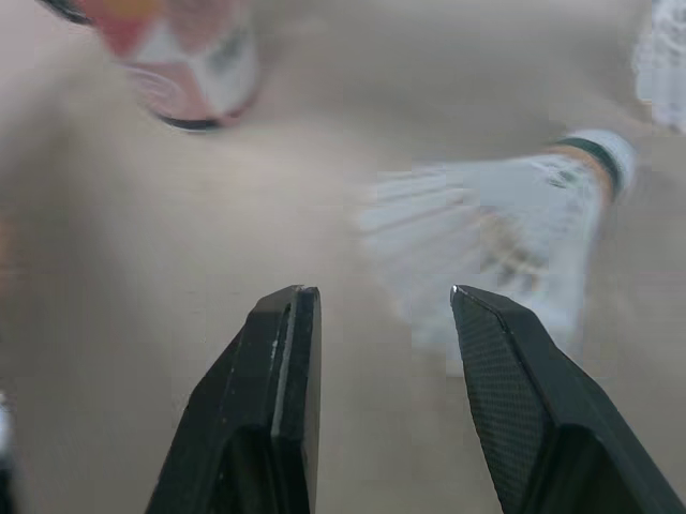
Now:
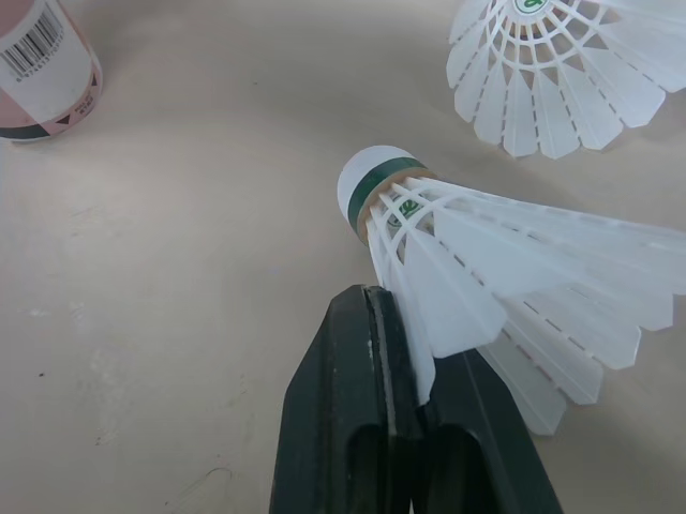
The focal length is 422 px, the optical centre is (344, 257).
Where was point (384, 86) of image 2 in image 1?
[538, 75]
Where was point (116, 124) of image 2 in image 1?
[279, 116]
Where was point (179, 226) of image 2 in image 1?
[356, 200]
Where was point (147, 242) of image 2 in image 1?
[328, 213]
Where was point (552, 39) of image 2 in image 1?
out of view
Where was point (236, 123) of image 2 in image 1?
[396, 112]
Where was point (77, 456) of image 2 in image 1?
hidden
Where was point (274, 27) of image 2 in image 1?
[419, 27]
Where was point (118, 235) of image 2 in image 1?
[299, 208]
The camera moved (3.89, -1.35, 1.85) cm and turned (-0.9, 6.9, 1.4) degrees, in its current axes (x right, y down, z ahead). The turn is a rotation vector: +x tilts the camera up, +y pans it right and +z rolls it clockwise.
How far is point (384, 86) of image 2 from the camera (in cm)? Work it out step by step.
Match in image 1: (538, 75)
Lens distortion: small
Corrected for the turn = (538, 75) rotated by (0.9, -6.9, -1.4) degrees = (476, 72)
Disparity in x = 476 - 384 = 92 px
Pixels from centre = 476 - 344 = 132 px
Depth = (focal length * move right - pixels from centre * move ahead) / disparity = (422 * 3.89 - 132 * 1.85) / 92 = (1641.58 - 244.2) / 92 = 1397.38 / 92 = 15.2 cm
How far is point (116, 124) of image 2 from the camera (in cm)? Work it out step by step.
Match in image 1: (279, 116)
Lens distortion: small
Corrected for the turn = (279, 116) rotated by (0.9, -6.9, -1.4) degrees = (222, 107)
Disparity in x = 222 - 116 = 106 px
Pixels from centre = 222 - 344 = -122 px
Depth = (focal length * move right - pixels from centre * move ahead) / disparity = (422 * 3.89 - (-122) * 1.85) / 106 = (1641.58 - (-225.7)) / 106 = 1867.28 / 106 = 17.6 cm
